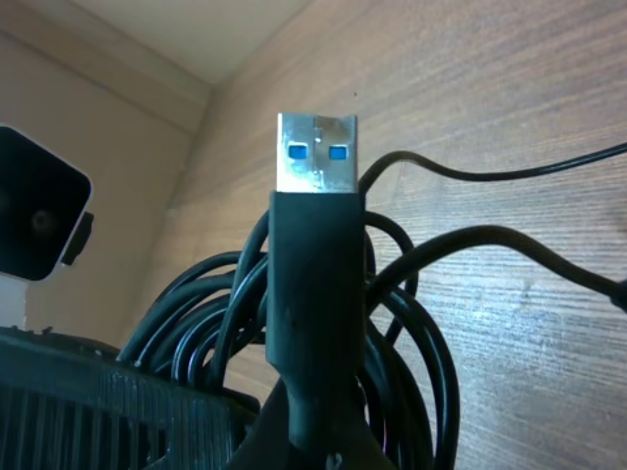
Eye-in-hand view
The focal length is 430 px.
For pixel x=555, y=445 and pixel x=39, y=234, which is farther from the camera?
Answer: Pixel x=555, y=445 is deeper.
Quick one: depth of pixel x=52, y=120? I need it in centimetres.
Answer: It's about 71.7cm away.
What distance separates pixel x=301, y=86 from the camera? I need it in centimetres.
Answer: Looks like 49.2cm.
